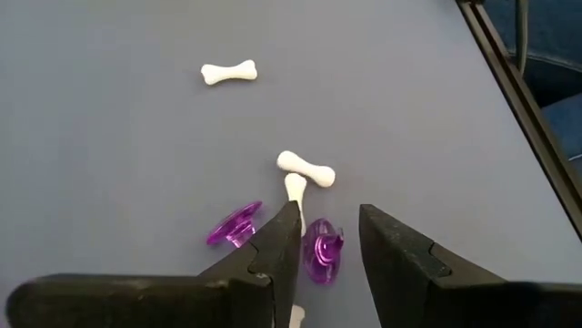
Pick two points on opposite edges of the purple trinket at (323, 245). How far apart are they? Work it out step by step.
Actual size: about 2.4 cm
Edges: (323, 219), (323, 284)
Size in the image = 284 - 219 = 65 px
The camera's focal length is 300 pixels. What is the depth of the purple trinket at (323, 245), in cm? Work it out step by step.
Distance from the camera = focal length * actual size / size in the image = 300 * 2.4 / 65 = 11.1 cm
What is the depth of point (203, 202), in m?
0.11
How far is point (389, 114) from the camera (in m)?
0.15
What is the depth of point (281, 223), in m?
0.09
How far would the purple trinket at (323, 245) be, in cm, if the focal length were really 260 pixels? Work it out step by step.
Distance from the camera = focal length * actual size / size in the image = 260 * 2.4 / 65 = 9.6 cm
